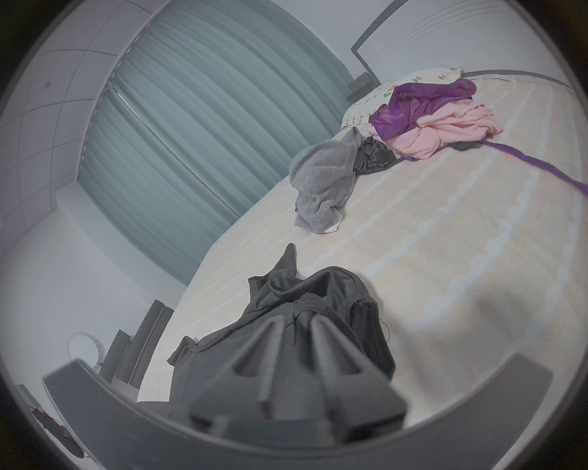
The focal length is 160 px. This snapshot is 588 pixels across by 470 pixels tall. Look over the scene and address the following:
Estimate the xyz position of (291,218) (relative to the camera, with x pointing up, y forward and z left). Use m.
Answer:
(0.047, 0.454, 0.006)

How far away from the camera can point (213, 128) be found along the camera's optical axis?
1153mm

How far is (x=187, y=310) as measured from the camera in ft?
1.952

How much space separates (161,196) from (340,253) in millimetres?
2002

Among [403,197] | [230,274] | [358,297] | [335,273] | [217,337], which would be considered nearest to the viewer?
[358,297]

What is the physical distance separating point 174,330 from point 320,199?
0.821 meters

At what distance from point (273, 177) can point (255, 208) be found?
0.522 metres

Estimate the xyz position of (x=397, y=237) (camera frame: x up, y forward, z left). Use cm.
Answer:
(-0.3, 17.7, -12.9)

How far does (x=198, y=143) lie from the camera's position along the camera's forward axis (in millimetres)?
1208

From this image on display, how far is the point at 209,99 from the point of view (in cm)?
101.1

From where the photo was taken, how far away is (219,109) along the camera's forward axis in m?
1.070

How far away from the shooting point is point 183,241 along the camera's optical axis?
1742mm

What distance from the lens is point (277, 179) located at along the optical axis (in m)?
1.441

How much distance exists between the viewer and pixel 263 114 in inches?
44.63

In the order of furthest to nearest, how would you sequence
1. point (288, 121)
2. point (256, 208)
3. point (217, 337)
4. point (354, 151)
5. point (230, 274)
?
1. point (288, 121)
2. point (256, 208)
3. point (230, 274)
4. point (354, 151)
5. point (217, 337)

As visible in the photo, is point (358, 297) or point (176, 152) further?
point (176, 152)

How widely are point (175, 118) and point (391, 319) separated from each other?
1.902m

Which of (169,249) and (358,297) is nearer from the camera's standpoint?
(358,297)

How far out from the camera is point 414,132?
0.703 ft

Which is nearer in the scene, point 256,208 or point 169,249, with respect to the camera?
point 256,208

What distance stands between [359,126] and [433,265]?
0.830m

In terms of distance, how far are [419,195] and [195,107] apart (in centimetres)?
172.9

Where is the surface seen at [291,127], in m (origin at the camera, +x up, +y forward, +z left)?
(0.928, 1.202, 0.016)
